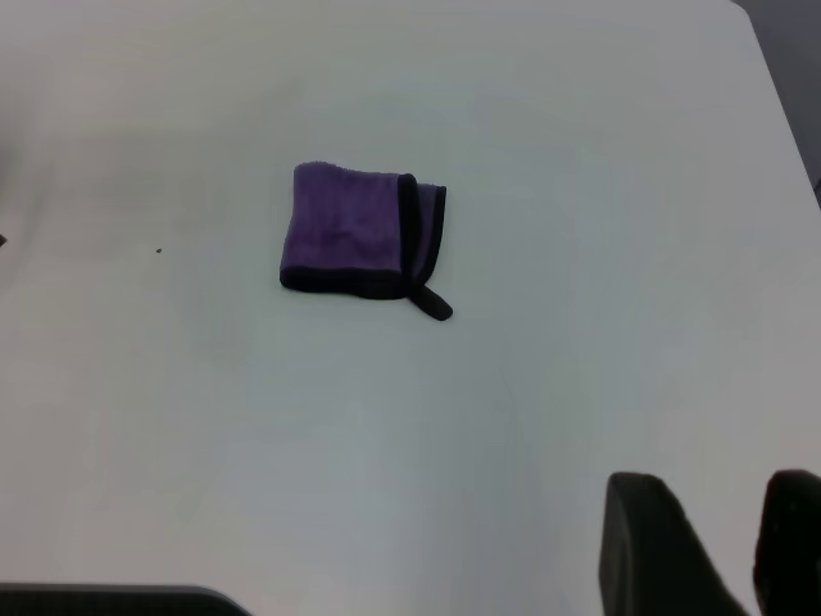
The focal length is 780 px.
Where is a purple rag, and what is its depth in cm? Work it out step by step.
Position in the image: (363, 238)
Edges: (288, 227), (438, 249)
Size in the image = √((438 − 288)² + (249 − 227)²) = 152 px
Physical size ≈ 11.3 cm
Depth = focal length × physical size / size in the image = 780 × 11.3 / 152 = 58.0 cm
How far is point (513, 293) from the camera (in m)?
0.573
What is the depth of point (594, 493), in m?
0.492
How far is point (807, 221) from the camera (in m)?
0.614
